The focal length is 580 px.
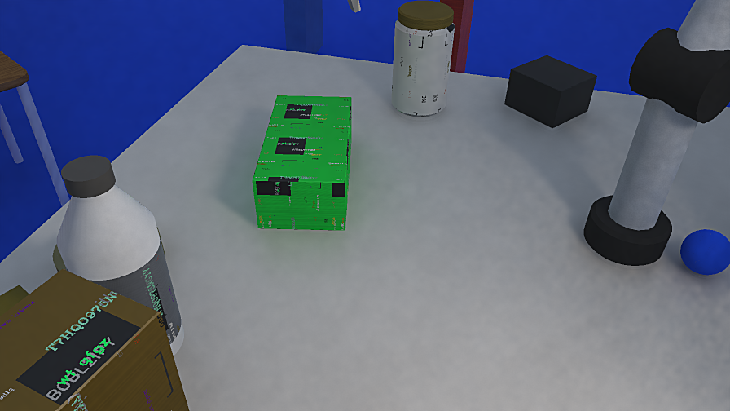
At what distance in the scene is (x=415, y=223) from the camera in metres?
0.607

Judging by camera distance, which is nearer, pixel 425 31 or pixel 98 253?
pixel 98 253

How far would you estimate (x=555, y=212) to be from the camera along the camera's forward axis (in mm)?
626

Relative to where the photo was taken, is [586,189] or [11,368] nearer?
[11,368]

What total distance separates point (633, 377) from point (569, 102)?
0.408 meters

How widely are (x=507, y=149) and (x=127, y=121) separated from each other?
6.335 ft

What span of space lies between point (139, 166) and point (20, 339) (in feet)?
1.454

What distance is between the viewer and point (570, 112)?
0.776 meters

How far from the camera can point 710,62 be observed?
1.446ft

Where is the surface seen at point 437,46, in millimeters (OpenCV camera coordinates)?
(89, -197, 720)

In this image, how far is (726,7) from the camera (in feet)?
1.434

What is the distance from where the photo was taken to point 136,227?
0.396 m

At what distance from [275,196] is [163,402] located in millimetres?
289

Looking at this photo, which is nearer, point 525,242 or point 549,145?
point 525,242

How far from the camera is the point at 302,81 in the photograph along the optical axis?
86.3 cm

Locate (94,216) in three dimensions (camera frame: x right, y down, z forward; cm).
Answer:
(-17.6, 0.7, 37.9)

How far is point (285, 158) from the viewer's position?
0.589 m
